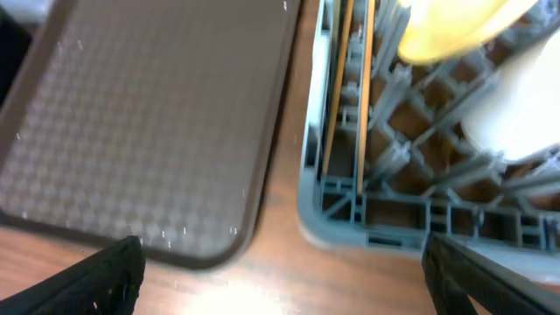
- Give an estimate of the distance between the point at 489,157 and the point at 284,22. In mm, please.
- Around 237 mm.
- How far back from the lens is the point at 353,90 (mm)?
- Around 266 mm.
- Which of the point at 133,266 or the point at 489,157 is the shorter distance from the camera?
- The point at 133,266.
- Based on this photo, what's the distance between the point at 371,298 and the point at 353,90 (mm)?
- Around 182 mm.
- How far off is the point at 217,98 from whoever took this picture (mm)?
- Around 295 mm.
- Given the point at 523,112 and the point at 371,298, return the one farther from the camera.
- The point at 371,298.
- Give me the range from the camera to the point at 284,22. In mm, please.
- Around 311 mm.
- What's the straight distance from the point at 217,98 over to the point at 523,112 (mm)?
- Around 249 mm.
